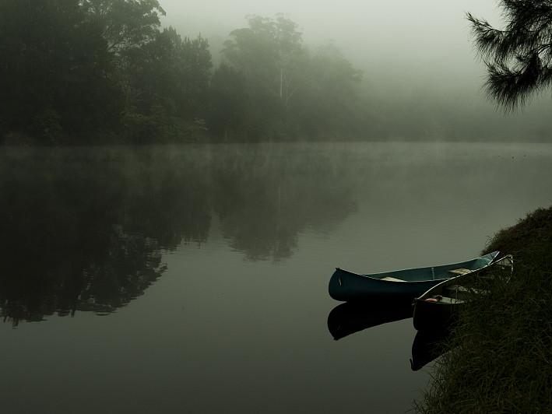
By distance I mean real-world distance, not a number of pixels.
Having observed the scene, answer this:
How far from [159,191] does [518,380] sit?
78.0ft

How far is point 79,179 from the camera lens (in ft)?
103

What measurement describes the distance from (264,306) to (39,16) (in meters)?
47.5

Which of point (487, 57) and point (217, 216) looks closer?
point (487, 57)

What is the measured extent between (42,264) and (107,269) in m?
1.63

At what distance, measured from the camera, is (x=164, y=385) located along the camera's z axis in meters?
7.42

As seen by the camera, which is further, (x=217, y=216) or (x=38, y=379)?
(x=217, y=216)

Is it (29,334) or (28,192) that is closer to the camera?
(29,334)

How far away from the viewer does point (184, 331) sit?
30.6 feet

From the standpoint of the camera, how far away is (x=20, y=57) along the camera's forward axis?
160 feet

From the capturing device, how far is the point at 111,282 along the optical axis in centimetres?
1217

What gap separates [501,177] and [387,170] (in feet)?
26.4

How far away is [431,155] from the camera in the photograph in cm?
6705

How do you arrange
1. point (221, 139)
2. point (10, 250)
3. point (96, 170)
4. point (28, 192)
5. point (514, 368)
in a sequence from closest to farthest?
point (514, 368) < point (10, 250) < point (28, 192) < point (96, 170) < point (221, 139)

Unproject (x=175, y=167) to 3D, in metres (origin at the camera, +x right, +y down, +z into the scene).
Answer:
(-7.10, -2.78, 40.65)

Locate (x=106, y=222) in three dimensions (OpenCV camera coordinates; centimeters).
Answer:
(-579, 52, 1964)

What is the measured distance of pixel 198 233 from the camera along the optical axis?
1811cm

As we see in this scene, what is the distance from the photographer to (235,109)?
2829 inches

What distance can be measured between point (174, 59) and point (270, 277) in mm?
61319

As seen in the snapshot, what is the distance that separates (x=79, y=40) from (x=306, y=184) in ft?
101

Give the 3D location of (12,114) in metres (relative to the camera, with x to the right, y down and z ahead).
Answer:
(-22.06, -7.80, 48.32)

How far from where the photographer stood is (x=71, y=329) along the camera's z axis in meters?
9.24

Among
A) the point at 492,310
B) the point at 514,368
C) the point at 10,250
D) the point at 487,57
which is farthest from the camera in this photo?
the point at 10,250
